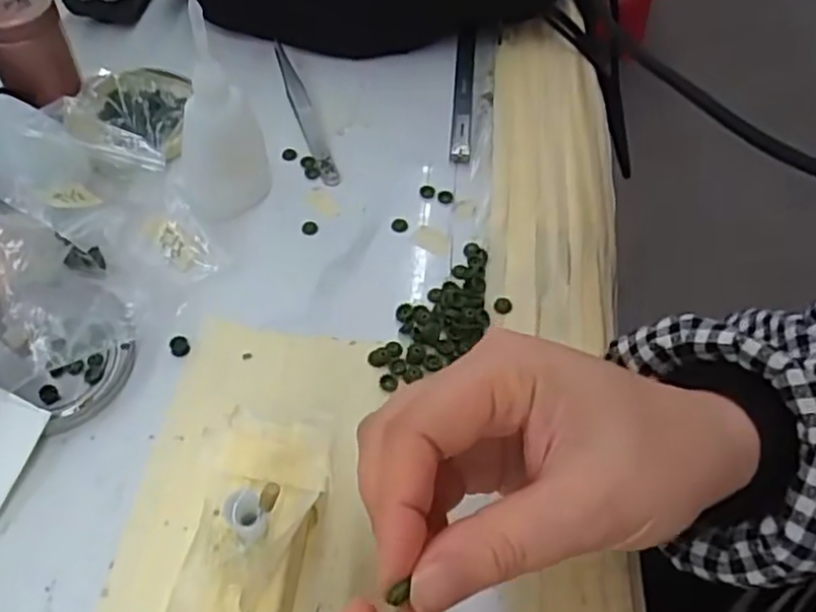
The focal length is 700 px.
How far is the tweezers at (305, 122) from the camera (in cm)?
41.5
